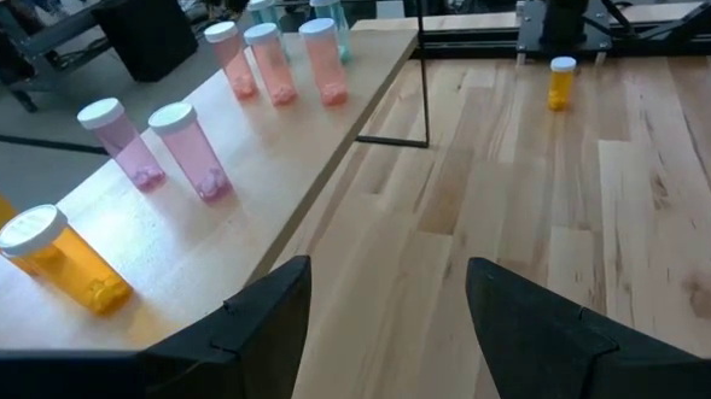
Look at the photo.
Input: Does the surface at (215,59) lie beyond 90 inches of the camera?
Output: yes
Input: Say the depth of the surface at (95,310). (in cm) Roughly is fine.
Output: 21 centimetres
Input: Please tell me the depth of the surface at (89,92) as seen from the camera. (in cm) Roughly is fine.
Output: 307 centimetres
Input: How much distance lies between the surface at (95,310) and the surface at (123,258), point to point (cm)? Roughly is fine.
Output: 4 centimetres
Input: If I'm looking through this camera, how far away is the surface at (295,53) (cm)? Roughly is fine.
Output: 41 centimetres
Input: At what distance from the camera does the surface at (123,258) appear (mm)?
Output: 237 millimetres
